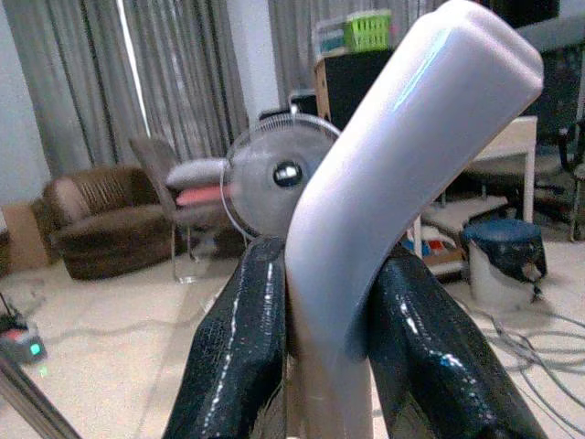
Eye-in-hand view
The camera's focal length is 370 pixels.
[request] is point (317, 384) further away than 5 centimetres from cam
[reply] yes
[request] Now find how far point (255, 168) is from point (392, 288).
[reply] 102.2 centimetres
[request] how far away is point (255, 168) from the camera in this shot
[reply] 107.3 centimetres
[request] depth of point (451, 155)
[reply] 6.7 centimetres
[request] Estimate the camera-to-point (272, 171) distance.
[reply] 106.8 centimetres
